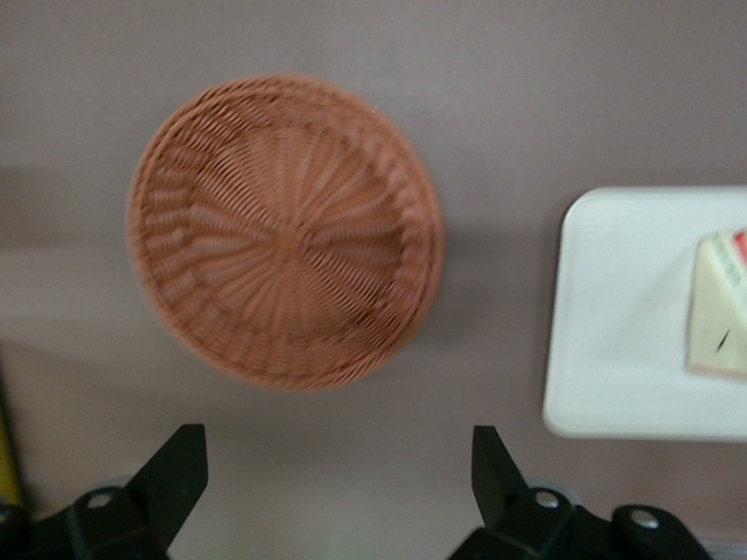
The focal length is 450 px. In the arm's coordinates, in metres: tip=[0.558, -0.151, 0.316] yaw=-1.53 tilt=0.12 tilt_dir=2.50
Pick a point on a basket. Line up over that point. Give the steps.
Basket: at (286, 228)
Where the gripper would land: (385, 261)
Offset right in the image ≈ -0.100 m
Offset up in the image ≈ 0.033 m
Image right, in the arm's axes = (cos(yaw), sin(yaw)) = (cos(-1.53), sin(-1.53)) = (0.041, -0.999)
Image up, in the arm's axes = (-sin(yaw), cos(yaw)) = (0.999, 0.041)
Move = offset right × image right + offset up × image up = -0.100 × (0.041, -0.999) + 0.033 × (0.999, 0.041) = (0.029, 0.101) m
Goal = tip + move = (0.558, -0.151) + (0.029, 0.101) = (0.587, -0.050) m
Length of the move = √(0.029² + 0.101²) = 0.105 m
Already lined up (within 0.02 m)? 0.105 ≥ 0.02, so no
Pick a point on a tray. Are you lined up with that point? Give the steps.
Tray: at (618, 338)
Where the gripper would land: (385, 261)
Offset right in the image ≈ 0.242 m
Offset up in the image ≈ -0.084 m
Image right, in the arm's axes = (cos(yaw), sin(yaw)) = (cos(-1.53), sin(-1.53)) = (0.041, -0.999)
Image up, in the arm's axes = (-sin(yaw), cos(yaw)) = (0.999, 0.041)
Move = offset right × image right + offset up × image up = 0.242 × (0.041, -0.999) + (-0.084) × (0.999, 0.041) = (-0.074, -0.245) m
Goal = tip + move = (0.558, -0.151) + (-0.074, -0.245) = (0.484, -0.396) m
Length of the move = √((-0.074)² + (-0.245)²) = 0.256 m
Lined up (within 0.02 m)? 0.256 ≥ 0.02, so no
